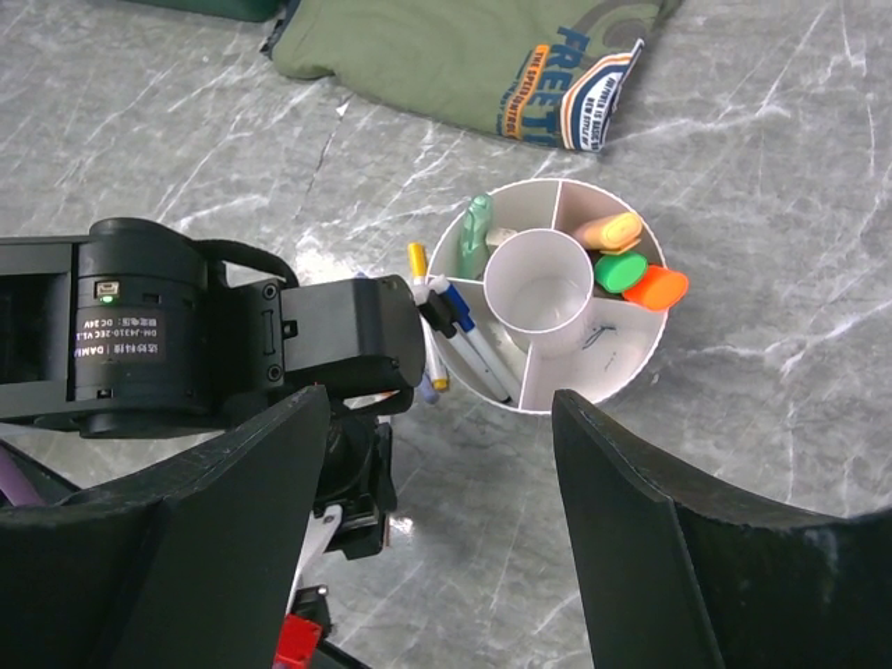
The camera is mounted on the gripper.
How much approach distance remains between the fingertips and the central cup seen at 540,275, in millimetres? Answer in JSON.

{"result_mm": 202}

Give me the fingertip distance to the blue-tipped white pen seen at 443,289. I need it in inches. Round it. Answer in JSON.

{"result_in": 8}

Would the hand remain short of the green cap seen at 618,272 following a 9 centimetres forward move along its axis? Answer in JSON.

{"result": true}

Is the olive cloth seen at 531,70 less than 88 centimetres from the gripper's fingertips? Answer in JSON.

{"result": true}

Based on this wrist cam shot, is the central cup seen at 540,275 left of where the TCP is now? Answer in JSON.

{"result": false}

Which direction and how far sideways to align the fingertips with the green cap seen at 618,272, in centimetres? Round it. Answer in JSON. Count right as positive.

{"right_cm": 9}

